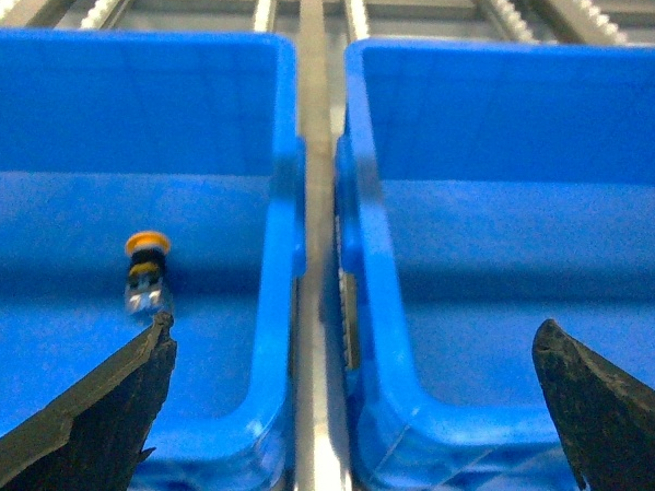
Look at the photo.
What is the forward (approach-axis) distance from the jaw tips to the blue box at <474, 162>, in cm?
37.7 cm
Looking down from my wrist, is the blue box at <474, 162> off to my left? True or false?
false
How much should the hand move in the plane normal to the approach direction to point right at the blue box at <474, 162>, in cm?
15.9 cm to the right, then 9.6 cm down
